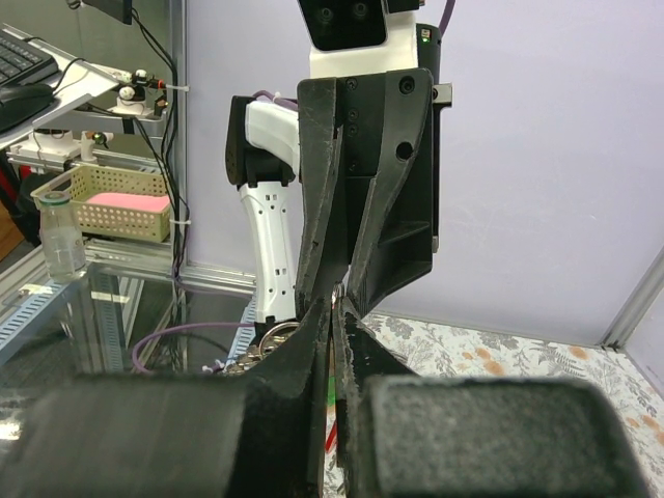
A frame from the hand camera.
Input: Where along the depth axis is the spot at (427,408), counting from the camera? Say it as you would aloud.
Output: three centimetres
Input: Check whether the spot at (526,363) lies at a greater depth than the spot at (616,341). Yes or no?
Output: no
Input: distance camera the spot at (228,82)
Say it as you would aloud.
Output: seventy centimetres
